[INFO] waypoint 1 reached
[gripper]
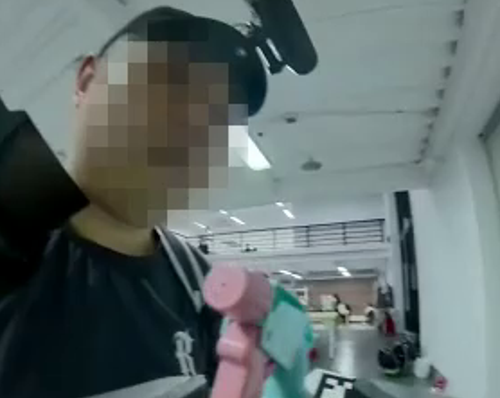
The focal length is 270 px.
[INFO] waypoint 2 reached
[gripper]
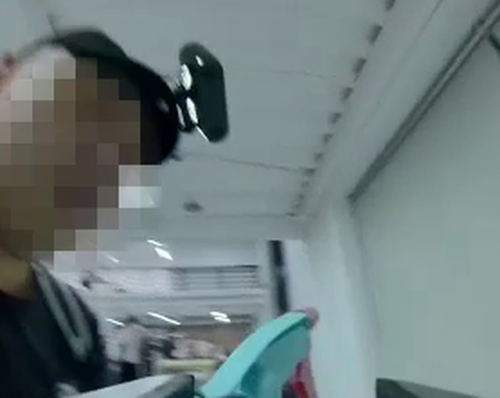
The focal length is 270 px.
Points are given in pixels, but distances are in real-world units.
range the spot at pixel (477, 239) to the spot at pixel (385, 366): 137 cm
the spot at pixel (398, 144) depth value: 175 cm
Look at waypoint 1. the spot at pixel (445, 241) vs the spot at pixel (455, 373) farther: The spot at pixel (445, 241)
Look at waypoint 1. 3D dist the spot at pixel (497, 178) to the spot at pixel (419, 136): 100 cm
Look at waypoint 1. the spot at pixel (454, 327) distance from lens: 206 cm
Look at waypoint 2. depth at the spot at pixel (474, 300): 103 cm
